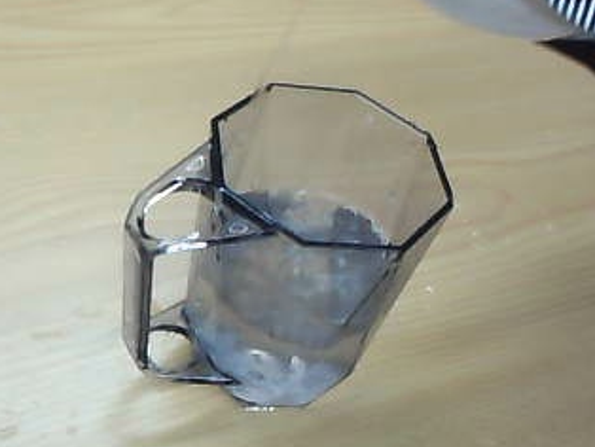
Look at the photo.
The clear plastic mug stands 10 cm high.
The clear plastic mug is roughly 9 cm across.
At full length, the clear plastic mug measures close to 12 cm.
